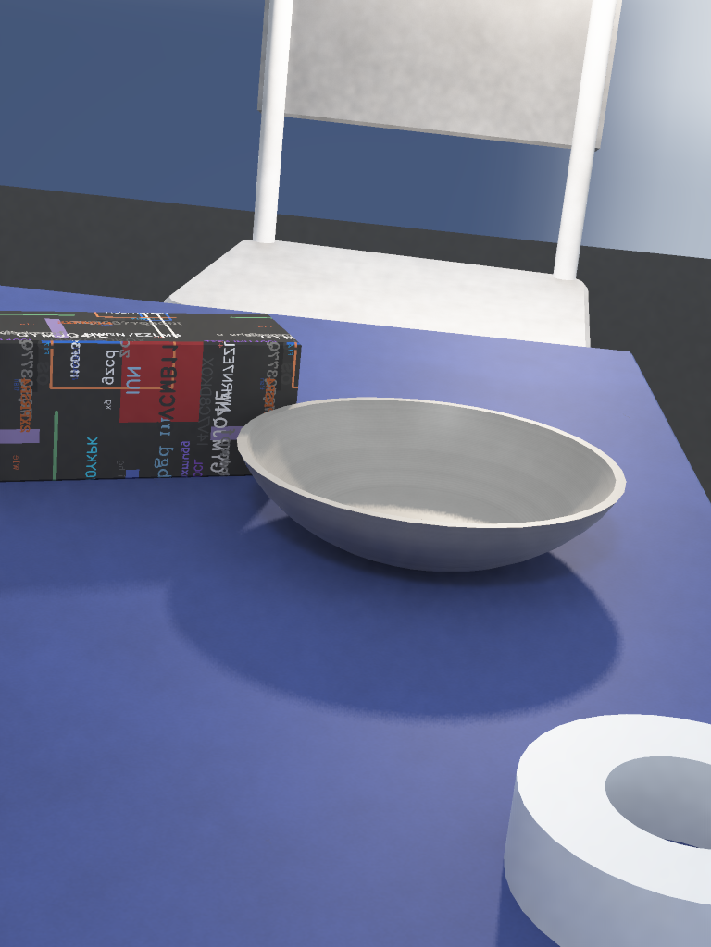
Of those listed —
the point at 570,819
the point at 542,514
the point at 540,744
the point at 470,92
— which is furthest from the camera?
the point at 470,92

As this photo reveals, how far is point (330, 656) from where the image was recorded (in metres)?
0.357

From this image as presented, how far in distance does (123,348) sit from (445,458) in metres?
0.111

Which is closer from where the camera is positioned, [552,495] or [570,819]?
[570,819]

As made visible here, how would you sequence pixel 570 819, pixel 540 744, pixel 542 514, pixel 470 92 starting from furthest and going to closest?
pixel 470 92
pixel 542 514
pixel 540 744
pixel 570 819

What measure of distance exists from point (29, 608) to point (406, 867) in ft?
0.443

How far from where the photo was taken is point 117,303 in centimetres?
68.2

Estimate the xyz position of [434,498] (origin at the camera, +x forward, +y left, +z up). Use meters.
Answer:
(0.459, -0.025, -0.008)

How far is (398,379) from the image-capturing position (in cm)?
60.4

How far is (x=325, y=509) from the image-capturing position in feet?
1.265

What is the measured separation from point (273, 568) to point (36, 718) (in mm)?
105

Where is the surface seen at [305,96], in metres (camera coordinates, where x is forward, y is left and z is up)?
(1.762, 0.061, 0.460)

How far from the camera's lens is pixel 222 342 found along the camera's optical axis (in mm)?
456

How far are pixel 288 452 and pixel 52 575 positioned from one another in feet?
0.313

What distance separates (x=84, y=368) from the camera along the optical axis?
44.3 centimetres

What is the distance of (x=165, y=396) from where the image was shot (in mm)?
455

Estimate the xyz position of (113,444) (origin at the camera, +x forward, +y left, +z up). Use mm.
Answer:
(455, 76, 9)

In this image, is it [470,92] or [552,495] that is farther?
[470,92]

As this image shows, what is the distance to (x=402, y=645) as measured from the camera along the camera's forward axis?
36.6 centimetres

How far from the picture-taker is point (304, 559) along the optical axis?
1.354 feet

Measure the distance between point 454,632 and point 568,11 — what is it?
145.1cm

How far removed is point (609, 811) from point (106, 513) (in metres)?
0.211

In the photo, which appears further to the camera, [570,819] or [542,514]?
[542,514]
